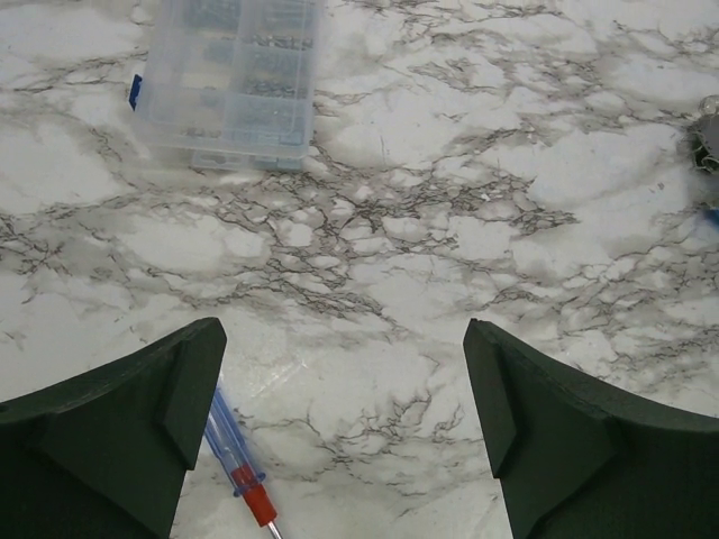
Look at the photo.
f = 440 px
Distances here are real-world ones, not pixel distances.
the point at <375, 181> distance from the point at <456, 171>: 7.7 cm
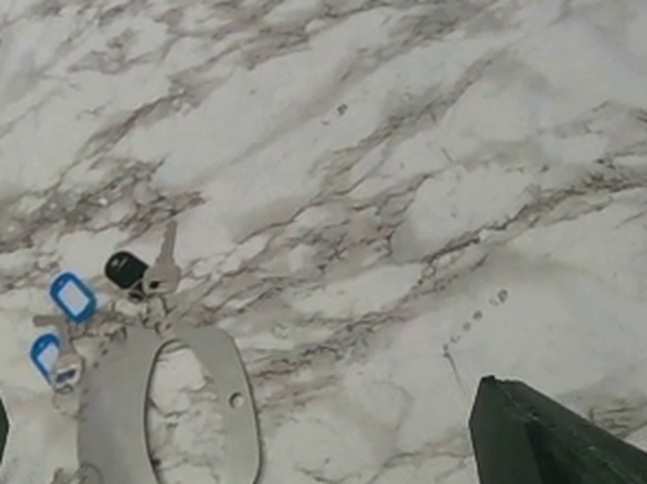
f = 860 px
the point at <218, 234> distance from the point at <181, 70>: 15.2 cm
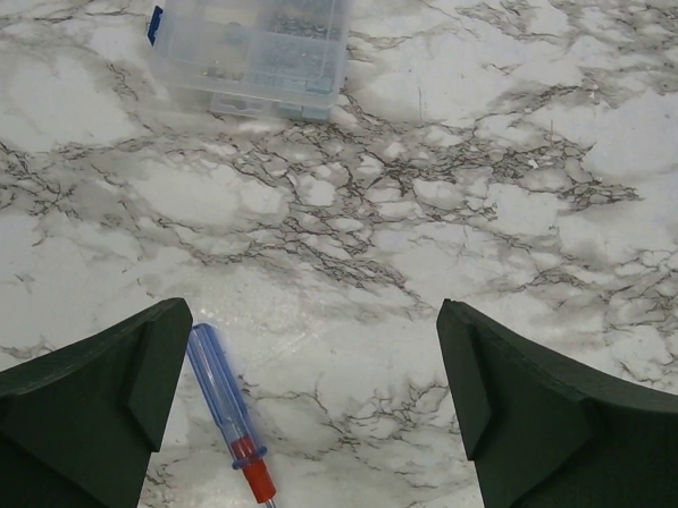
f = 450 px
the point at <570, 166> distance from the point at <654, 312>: 12.8 cm
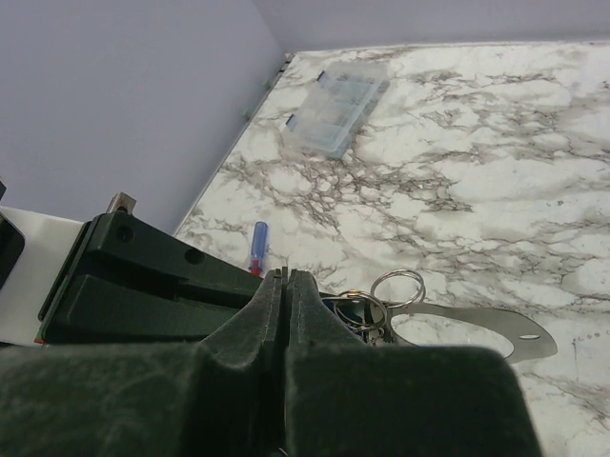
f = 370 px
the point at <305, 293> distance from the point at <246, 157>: 74.2 cm
